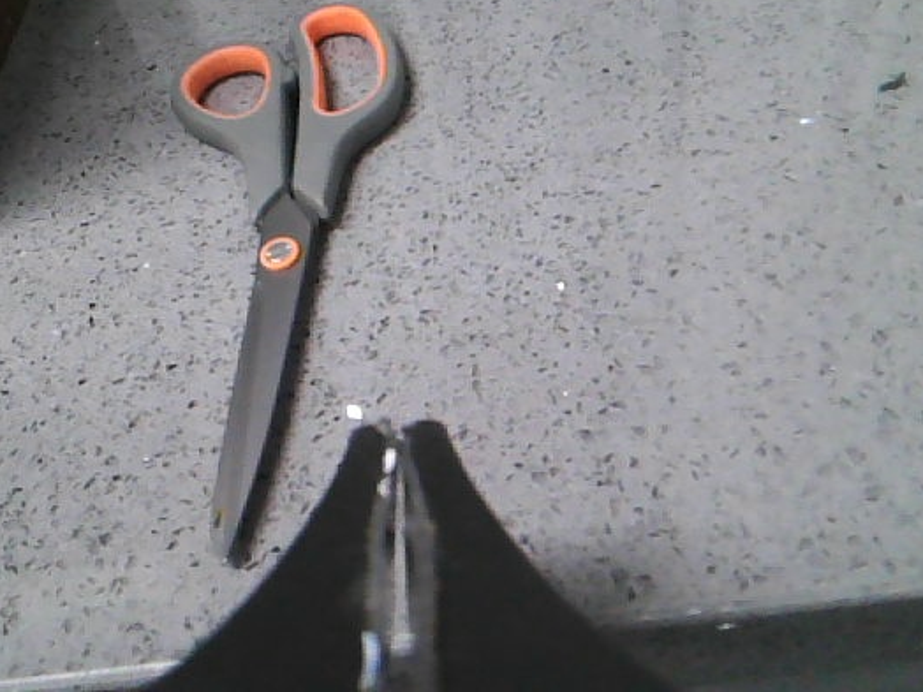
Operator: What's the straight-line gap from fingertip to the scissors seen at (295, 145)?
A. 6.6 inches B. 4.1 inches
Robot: A.
